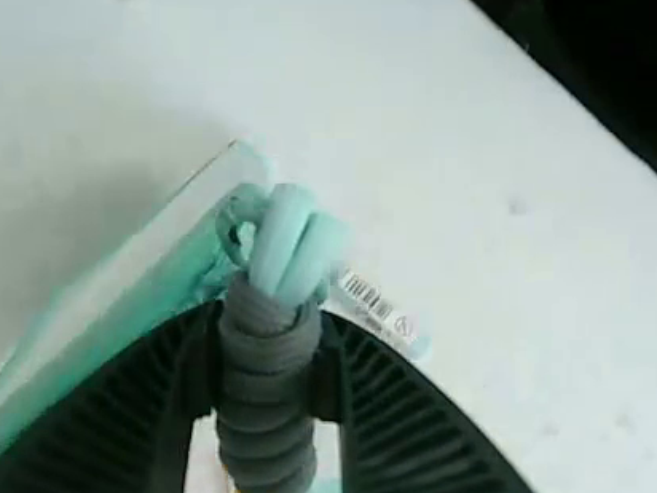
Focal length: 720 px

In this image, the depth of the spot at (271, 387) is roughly 4.9 inches.
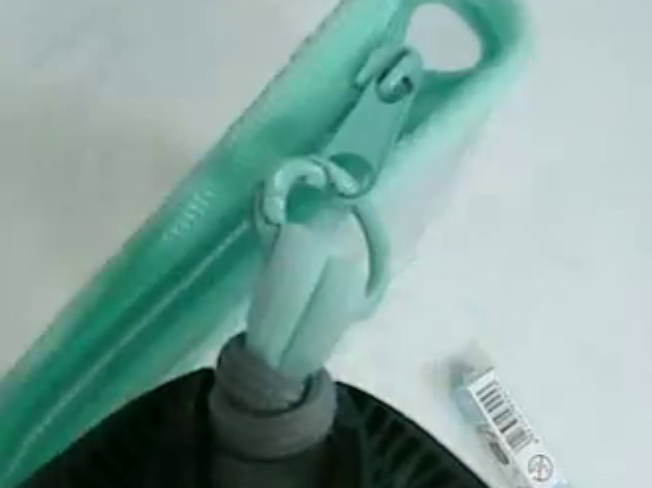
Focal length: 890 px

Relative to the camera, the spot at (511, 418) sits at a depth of 13.9 inches.
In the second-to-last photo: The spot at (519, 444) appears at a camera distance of 15.3 inches.
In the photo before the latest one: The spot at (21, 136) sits 14.9 inches from the camera.
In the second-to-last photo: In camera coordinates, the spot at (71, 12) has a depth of 16.3 inches.
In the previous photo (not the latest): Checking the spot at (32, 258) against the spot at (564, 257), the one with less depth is the spot at (32, 258).
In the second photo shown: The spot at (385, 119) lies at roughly 4.7 inches from the camera.
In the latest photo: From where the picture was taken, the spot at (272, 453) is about 4.6 inches away.
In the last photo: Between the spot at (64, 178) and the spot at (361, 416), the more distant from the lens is the spot at (64, 178).
